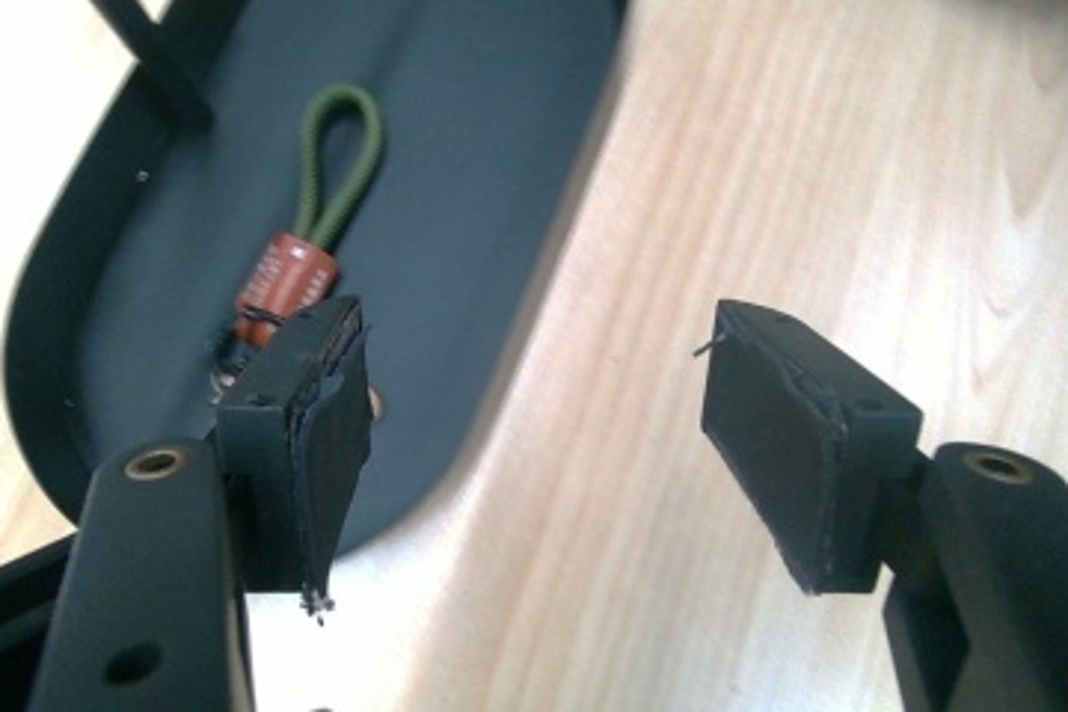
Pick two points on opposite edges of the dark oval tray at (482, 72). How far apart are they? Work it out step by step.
Physical size ≈ 15.5 cm
Edge pixels: (80, 158), (509, 324)
Size in pixels = √((509 - 80)² + (324 - 158)²) = 460 px
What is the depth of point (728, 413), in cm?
10.4
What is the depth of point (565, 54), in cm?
25.6
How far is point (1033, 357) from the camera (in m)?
0.23
